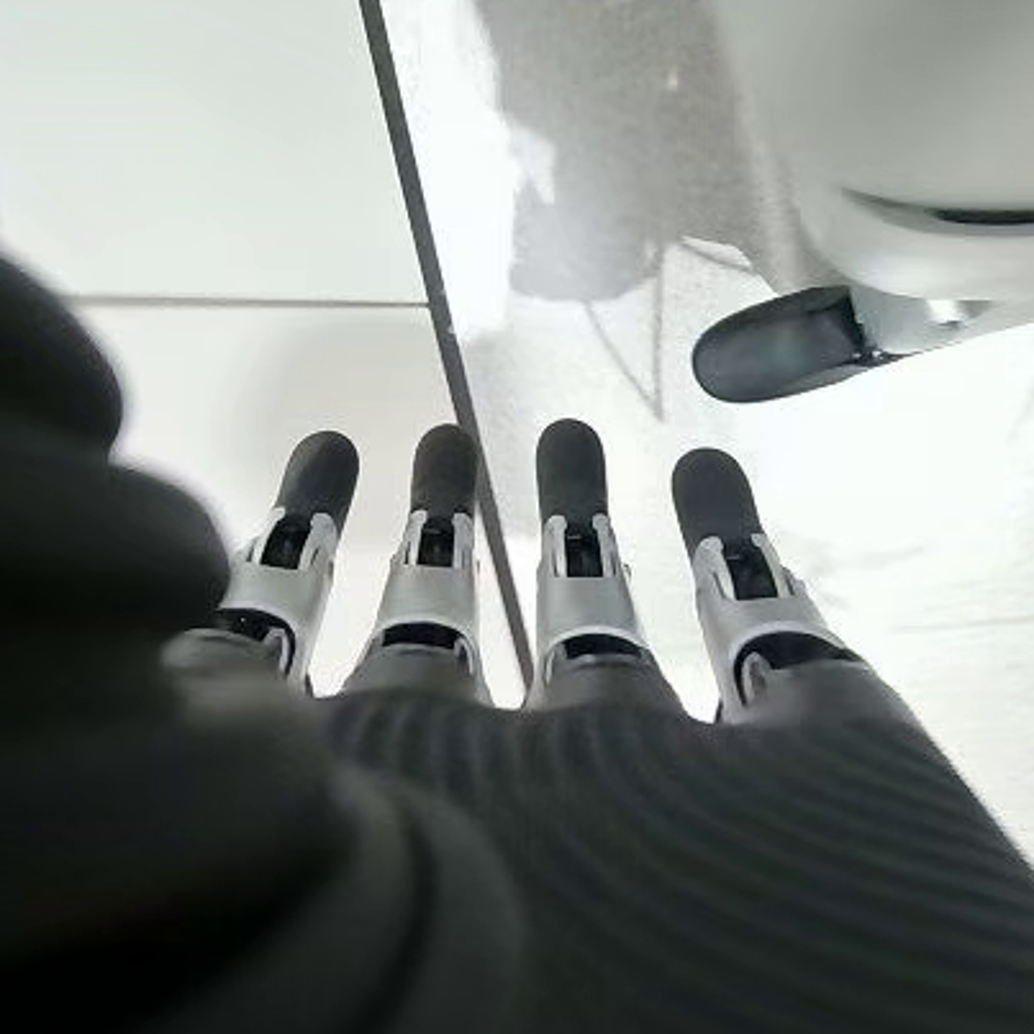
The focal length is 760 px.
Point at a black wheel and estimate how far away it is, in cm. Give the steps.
Pixel: (788, 345)
Edges: (768, 301), (798, 391)
Apparent span = √((798 − 768)² + (391 − 301)²) = 95 px
Physical span ≈ 6.3 cm
Depth = focal length × physical span / apparent span = 760 × 6.3 / 95 = 50.4 cm
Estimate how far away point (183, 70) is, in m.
0.349
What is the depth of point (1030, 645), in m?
0.513
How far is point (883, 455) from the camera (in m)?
0.524
